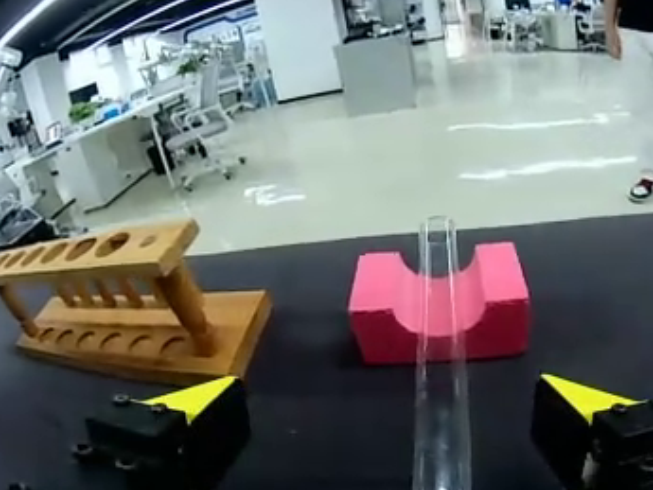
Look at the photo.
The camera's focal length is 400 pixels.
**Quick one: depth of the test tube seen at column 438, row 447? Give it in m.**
0.139 m.

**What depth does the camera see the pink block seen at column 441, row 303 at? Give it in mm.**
Somewhere near 183 mm.

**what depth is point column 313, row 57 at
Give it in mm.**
The camera is 4564 mm from point column 313, row 57.

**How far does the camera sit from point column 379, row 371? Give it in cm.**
Maybe 18.6 cm.

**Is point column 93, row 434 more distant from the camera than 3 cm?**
Yes

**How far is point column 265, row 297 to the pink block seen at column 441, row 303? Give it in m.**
~0.112 m

